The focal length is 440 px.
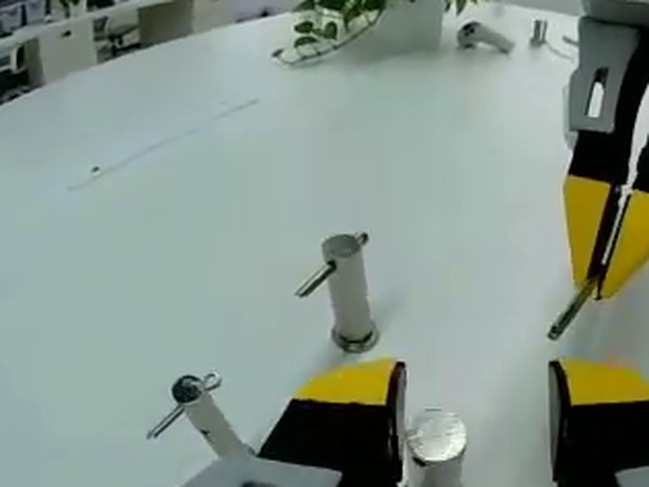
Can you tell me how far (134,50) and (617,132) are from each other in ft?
14.859

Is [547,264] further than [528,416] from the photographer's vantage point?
Yes

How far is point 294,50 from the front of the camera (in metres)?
0.813

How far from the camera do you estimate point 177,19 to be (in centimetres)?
290.1

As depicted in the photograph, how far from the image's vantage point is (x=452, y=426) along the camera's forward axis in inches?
5.03

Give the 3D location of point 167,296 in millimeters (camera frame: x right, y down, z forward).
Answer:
(-110, 39, 284)

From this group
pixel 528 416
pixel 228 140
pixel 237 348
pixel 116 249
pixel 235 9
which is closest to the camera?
pixel 528 416

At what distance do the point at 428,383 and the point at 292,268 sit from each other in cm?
12.5

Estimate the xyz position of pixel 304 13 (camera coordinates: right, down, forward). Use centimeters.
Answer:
(-6.4, -44.5, 77.9)

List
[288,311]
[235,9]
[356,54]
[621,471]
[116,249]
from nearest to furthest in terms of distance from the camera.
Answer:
1. [621,471]
2. [288,311]
3. [116,249]
4. [356,54]
5. [235,9]

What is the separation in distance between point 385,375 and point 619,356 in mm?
178

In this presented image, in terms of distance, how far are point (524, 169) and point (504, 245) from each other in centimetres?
13.1

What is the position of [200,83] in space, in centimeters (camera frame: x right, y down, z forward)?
(-22.3, -25.0, 67.4)

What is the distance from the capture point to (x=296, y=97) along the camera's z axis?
22.79 inches

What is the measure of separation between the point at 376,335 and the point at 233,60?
713mm

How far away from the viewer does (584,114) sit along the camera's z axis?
0.512ft

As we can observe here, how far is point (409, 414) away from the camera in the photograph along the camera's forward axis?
20.1 centimetres

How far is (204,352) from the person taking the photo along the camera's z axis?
9.66 inches

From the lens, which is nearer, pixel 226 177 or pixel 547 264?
pixel 547 264

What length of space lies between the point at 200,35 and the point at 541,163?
3.299 feet

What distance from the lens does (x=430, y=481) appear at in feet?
0.441

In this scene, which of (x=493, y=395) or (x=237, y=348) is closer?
(x=493, y=395)

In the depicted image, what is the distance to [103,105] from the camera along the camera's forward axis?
24.87 inches
